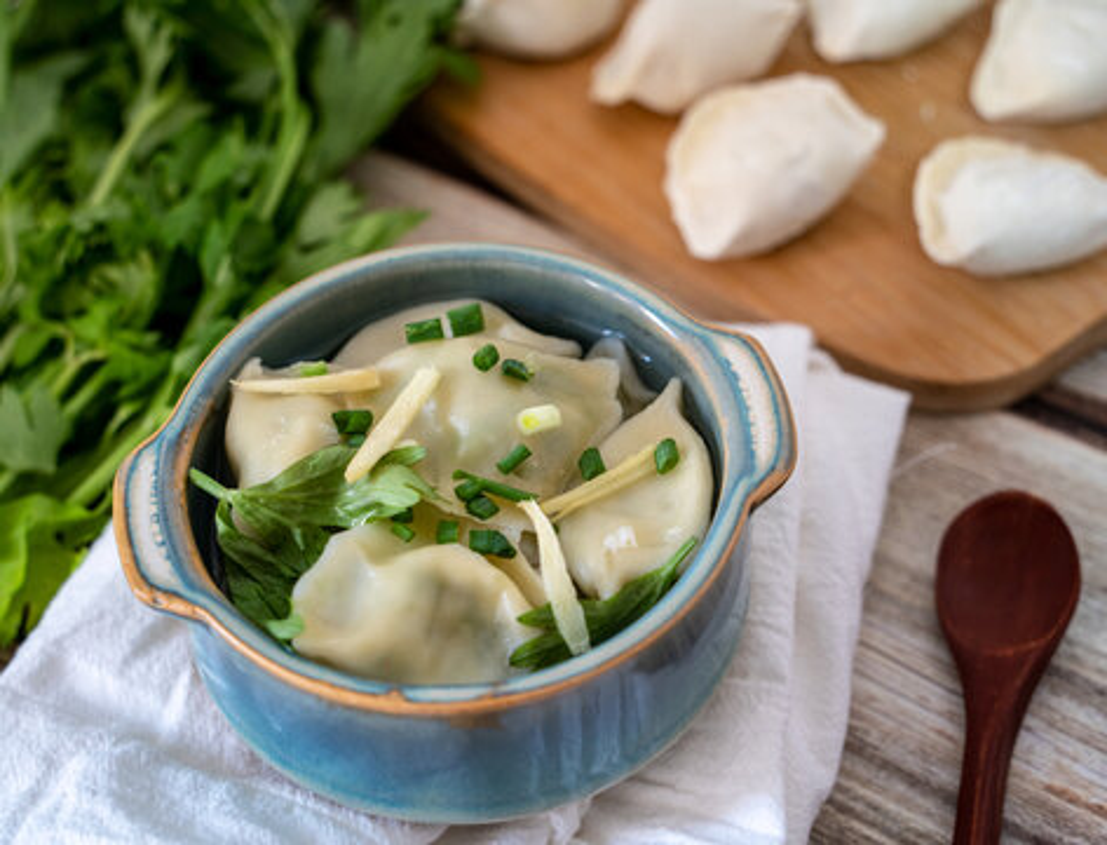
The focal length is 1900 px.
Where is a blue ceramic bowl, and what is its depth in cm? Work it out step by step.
Location: (463, 719)
Opposite edges: (195, 649), (791, 447)
Apparent size = √((791 − 195)² + (649 − 447)²) = 629 px
True size ≈ 13.6 cm
Depth = focal length × true size / apparent size = 1900 × 13.6 / 629 = 41.1 cm
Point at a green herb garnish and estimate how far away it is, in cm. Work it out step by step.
Location: (303, 519)
Opposite edges: (223, 564), (425, 451)
Apparent size = √((425 − 223)² + (564 − 451)²) = 231 px
True size ≈ 5.2 cm
Depth = focal length × true size / apparent size = 1900 × 5.2 / 231 = 42.8 cm
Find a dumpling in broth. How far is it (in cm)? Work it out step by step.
Location: (493, 414)
Opposite edges: (374, 402), (617, 423)
Apparent size = √((617 − 374)² + (423 − 402)²) = 244 px
True size ≈ 5.8 cm
Depth = focal length × true size / apparent size = 1900 × 5.8 / 244 = 45.2 cm
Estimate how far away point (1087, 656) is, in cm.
49.3
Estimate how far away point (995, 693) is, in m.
0.472
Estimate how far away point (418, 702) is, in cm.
38.4
